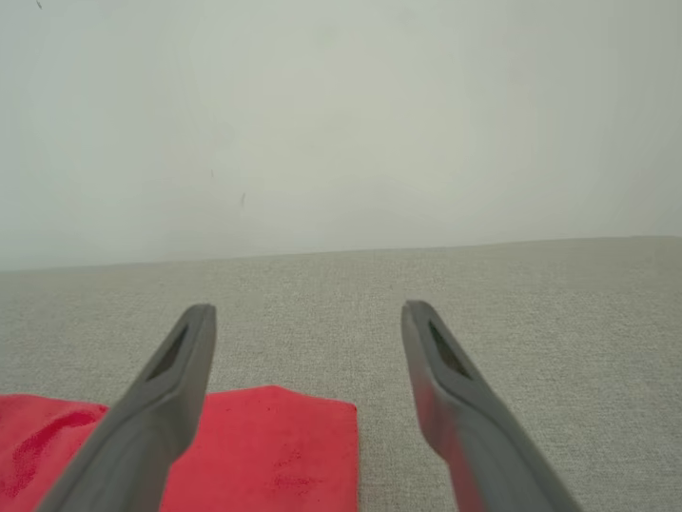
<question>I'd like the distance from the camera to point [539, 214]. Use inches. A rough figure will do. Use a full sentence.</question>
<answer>Along the camera's viewing axis, point [539, 214] is 24in out.</answer>
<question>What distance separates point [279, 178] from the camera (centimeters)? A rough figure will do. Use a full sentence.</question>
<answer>Along the camera's viewing axis, point [279, 178] is 61cm out.</answer>
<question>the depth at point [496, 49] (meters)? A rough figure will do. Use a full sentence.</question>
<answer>The z-distance from the camera to point [496, 49] is 0.54m.</answer>
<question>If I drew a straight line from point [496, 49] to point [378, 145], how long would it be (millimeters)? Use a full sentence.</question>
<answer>The straight-line distance between point [496, 49] and point [378, 145] is 161mm.</answer>
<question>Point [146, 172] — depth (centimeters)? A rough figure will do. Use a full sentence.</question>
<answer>Point [146, 172] lies at roughly 61cm from the camera.</answer>
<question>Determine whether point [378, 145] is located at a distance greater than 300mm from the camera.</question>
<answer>yes</answer>
